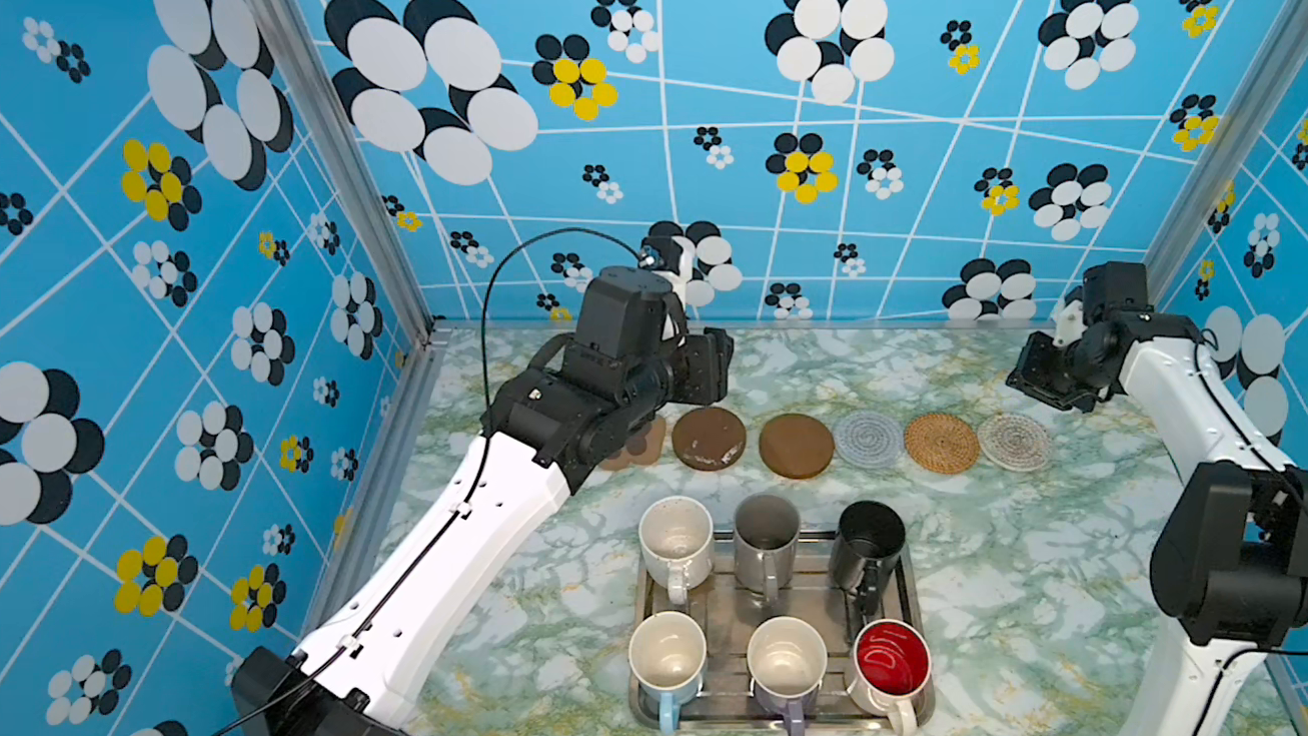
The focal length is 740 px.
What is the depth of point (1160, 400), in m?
0.644
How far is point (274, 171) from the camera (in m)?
0.891
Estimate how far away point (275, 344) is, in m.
0.896
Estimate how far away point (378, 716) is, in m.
0.411
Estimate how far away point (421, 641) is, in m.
0.436
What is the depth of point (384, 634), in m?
0.425
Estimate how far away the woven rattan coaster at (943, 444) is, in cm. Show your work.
Opposite edges: (906, 444), (980, 444)
Physical span ≈ 10.6 cm
Span in pixels = 980 − 906 = 74 px
Distance from the camera = focal length × physical span / span in pixels = 740 × 10.6 / 74 = 106.0 cm
